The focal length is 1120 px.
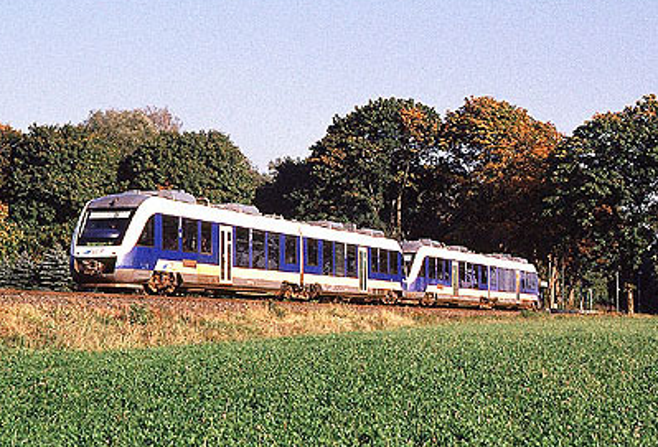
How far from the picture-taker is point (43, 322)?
2551 cm

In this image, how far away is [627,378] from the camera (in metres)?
17.5

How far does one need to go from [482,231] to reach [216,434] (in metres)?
62.0

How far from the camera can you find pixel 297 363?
63.4ft

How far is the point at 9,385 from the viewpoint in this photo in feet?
52.2

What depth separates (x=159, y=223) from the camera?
32.6m

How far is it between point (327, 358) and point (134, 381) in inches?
205

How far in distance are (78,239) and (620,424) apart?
23240 millimetres

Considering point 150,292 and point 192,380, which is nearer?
point 192,380

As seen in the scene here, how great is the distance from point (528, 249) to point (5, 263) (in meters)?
34.1

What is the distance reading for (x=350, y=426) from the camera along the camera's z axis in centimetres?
1213

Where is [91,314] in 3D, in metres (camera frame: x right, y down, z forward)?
(-5.72, 2.18, 26.99)

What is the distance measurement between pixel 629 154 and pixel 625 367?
42311mm

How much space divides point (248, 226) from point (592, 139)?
29540mm

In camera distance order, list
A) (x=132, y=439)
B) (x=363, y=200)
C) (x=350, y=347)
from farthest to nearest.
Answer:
(x=363, y=200) → (x=350, y=347) → (x=132, y=439)

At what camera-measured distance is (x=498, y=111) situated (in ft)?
254

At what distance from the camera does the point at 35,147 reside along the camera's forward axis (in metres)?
74.5

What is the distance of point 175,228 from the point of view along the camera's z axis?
33368 mm

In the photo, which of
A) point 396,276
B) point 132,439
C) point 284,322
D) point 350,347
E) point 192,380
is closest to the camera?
point 132,439

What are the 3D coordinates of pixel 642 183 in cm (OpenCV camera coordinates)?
(1671, -212, 6002)

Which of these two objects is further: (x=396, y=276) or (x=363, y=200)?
(x=363, y=200)

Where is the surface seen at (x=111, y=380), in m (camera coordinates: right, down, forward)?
(-3.18, 2.29, 16.43)

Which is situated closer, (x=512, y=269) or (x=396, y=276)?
(x=396, y=276)
